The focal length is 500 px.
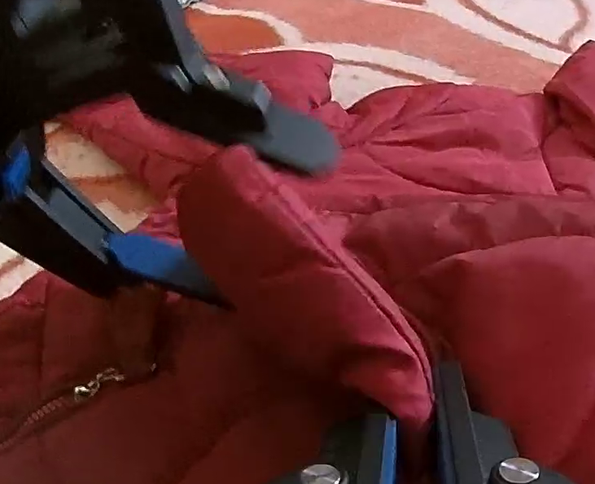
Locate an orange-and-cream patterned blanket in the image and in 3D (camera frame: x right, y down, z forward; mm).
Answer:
(562, 7), at (324, -307, 527)

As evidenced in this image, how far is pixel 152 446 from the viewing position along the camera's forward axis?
0.17 m

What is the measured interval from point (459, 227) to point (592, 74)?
0.763ft

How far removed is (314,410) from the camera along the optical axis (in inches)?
6.60

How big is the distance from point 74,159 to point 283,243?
39.3 centimetres

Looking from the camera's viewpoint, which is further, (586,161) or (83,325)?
(586,161)

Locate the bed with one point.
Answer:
(481,15)

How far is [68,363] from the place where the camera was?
20.7 cm

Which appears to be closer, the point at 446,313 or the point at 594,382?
the point at 594,382

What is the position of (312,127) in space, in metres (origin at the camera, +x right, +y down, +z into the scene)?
(0.004, -0.031, 0.136)

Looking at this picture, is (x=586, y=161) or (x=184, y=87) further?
(x=586, y=161)

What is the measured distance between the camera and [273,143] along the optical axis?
128 millimetres

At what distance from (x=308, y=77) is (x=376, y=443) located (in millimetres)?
291

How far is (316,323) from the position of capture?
0.11 metres

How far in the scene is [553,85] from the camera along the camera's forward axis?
310 mm

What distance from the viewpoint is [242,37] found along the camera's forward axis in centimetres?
57.4

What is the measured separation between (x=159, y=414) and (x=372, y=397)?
111 mm

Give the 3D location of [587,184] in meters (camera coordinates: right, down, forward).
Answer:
(0.155, -0.032, 0.238)

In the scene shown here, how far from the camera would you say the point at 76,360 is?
20.7 centimetres
